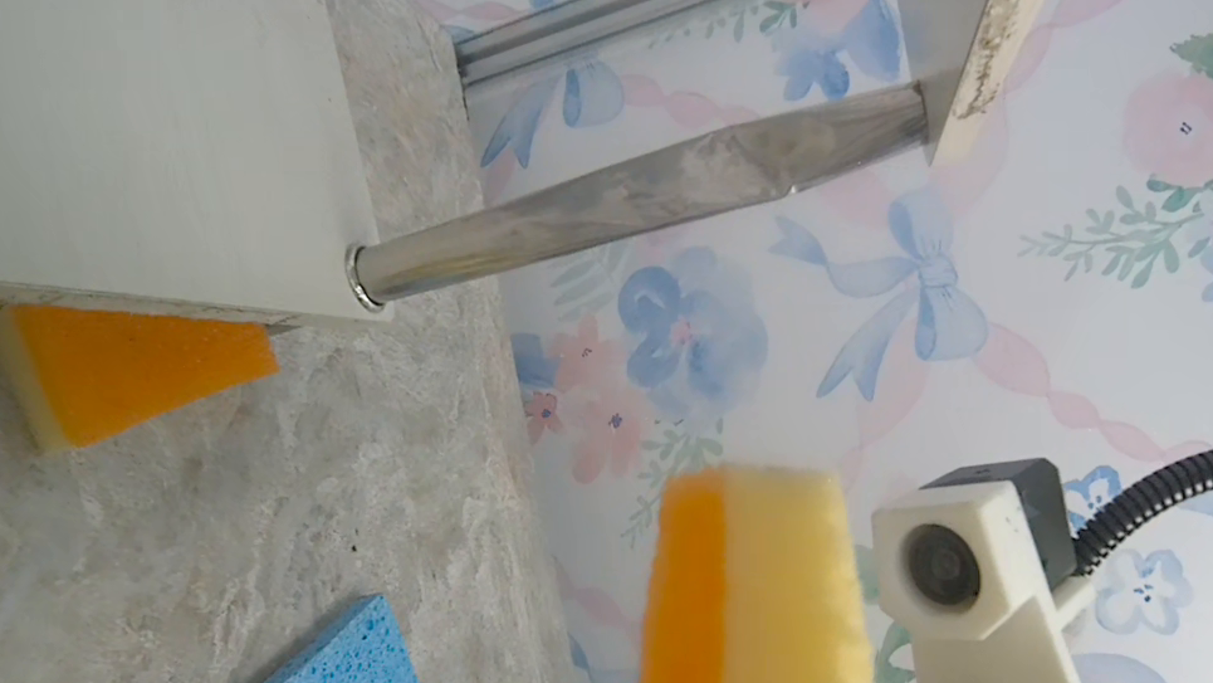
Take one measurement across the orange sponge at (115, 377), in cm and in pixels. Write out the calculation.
Real span ≈ 10.0 cm
Opposite edges: (9, 377), (263, 377)
Span in pixels = 263 − 9 = 254 px
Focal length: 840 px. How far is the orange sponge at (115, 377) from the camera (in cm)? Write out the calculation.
Distance from the camera = focal length × real span / span in pixels = 840 × 10.0 / 254 = 33.1 cm
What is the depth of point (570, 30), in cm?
76.7
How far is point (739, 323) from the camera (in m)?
0.769
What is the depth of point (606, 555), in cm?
79.2
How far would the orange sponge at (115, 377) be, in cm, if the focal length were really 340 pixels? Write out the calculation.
Distance from the camera = focal length × real span / span in pixels = 340 × 10.0 / 254 = 13.4 cm
